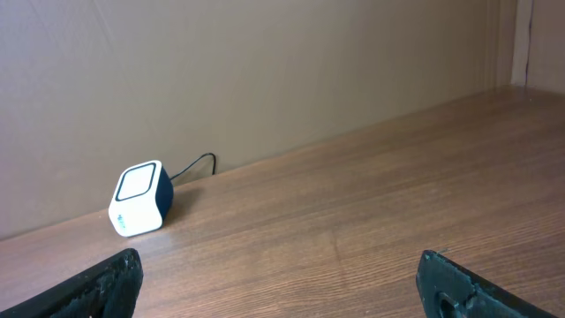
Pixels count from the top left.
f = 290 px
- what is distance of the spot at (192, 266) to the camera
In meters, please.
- 0.393 m
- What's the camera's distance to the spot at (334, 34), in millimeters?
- 549 mm
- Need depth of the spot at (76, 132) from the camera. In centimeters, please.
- 59.2 cm
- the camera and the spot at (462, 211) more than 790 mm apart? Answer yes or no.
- No
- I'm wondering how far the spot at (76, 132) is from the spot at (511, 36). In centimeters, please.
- 91.8 cm
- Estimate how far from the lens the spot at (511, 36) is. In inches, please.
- 22.8 in
